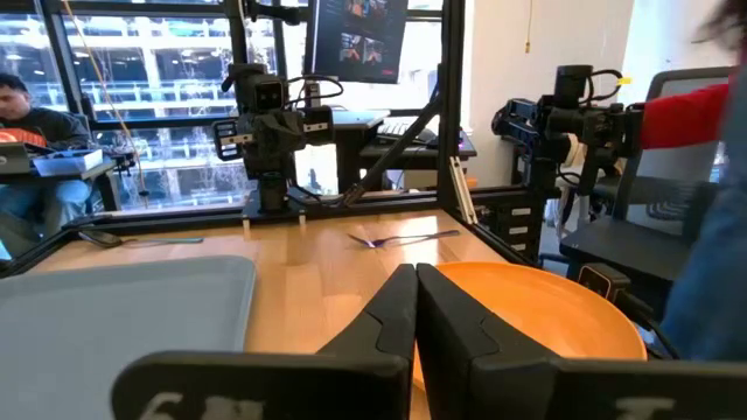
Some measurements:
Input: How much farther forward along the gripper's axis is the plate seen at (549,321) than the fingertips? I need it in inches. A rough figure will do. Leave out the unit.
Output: 9
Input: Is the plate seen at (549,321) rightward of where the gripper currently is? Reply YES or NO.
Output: YES
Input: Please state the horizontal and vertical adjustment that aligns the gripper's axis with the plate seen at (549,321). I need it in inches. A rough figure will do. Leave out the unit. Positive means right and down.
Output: (7, 7)
